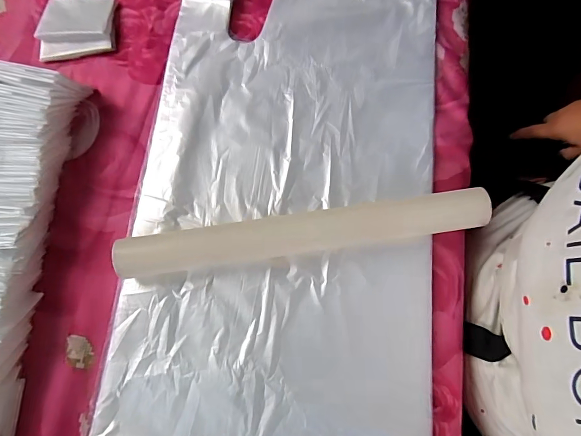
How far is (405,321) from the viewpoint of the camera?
0.367 metres

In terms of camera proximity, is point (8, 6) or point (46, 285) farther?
point (8, 6)

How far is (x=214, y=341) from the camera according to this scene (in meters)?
0.367

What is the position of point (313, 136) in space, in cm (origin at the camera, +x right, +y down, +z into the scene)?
(2.6, -9.0, 42.6)

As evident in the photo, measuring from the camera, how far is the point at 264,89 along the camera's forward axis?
0.441 m

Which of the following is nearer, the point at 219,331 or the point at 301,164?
the point at 219,331

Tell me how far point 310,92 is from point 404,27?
5.41 inches

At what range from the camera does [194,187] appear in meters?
0.410

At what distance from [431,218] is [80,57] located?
43.5 centimetres

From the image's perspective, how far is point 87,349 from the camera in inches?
14.71

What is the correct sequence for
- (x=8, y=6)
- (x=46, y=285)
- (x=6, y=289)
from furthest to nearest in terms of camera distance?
(x=8, y=6), (x=46, y=285), (x=6, y=289)

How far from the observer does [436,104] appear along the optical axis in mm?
432

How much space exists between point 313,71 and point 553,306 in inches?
13.28

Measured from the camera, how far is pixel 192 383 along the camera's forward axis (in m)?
0.357

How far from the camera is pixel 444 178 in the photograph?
41.3cm

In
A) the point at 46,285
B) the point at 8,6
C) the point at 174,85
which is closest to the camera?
the point at 46,285

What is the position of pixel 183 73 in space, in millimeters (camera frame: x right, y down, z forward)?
(-120, -163, 444)

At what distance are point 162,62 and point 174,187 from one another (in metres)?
0.156

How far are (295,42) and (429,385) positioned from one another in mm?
398

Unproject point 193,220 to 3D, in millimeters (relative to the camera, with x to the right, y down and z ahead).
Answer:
(-101, 4, 402)

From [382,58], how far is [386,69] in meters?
0.015

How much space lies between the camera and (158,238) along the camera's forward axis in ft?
1.209

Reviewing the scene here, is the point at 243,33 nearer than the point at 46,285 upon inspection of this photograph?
No
